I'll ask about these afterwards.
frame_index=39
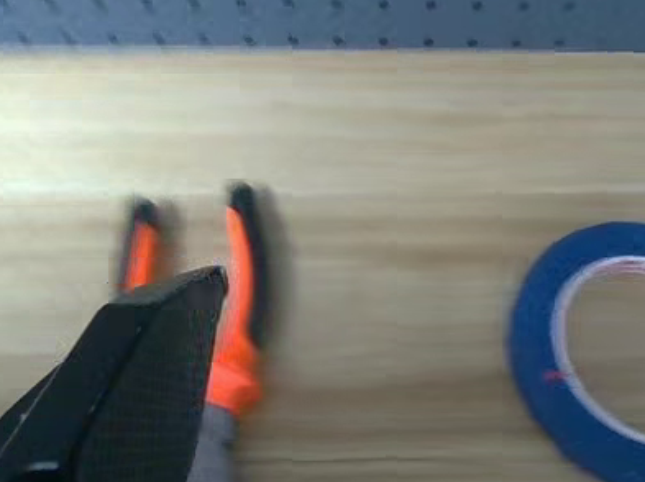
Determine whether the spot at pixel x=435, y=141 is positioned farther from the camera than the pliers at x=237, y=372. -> yes
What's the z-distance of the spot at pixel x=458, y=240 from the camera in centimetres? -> 28.5 cm
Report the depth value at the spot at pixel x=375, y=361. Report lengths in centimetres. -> 25.5 cm
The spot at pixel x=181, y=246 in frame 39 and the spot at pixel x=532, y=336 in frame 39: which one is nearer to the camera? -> the spot at pixel x=532, y=336 in frame 39
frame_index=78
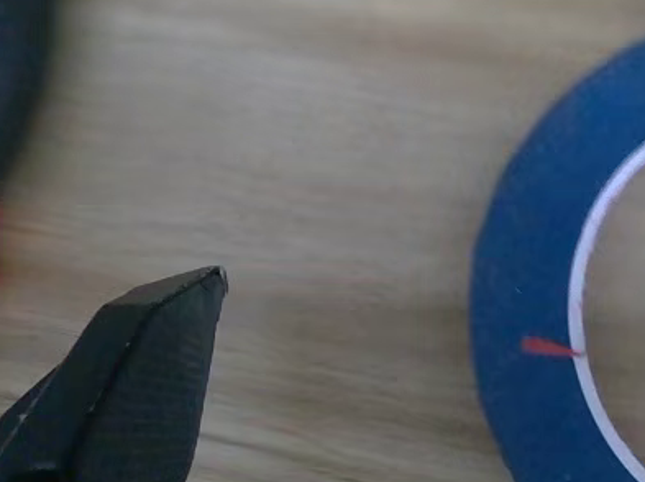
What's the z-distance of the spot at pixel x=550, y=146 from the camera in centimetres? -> 11.9 cm
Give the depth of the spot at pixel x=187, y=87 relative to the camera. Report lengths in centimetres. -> 14.3 cm
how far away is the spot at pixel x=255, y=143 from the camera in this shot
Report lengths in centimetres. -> 13.8 cm
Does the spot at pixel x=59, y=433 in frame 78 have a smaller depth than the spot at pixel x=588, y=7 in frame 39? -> yes
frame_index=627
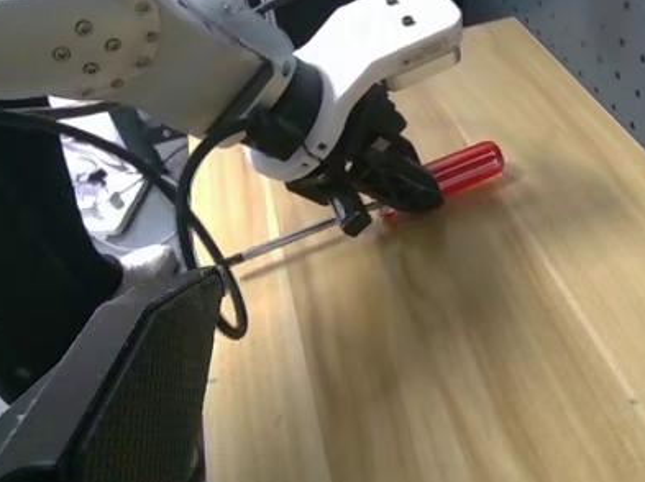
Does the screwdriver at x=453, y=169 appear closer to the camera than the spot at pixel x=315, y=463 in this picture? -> no
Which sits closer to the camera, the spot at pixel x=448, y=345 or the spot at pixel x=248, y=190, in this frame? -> the spot at pixel x=448, y=345
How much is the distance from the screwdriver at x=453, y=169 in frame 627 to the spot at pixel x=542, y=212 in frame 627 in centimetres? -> 6.4 cm
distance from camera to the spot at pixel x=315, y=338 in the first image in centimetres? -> 26.2 cm
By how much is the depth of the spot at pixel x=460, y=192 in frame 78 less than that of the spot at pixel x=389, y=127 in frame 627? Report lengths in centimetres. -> 22.2 cm
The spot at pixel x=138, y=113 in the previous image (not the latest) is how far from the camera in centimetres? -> 14.3 cm
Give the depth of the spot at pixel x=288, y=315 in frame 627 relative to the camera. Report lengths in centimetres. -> 38.1 cm
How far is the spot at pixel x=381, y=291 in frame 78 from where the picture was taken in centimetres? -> 12.9 cm
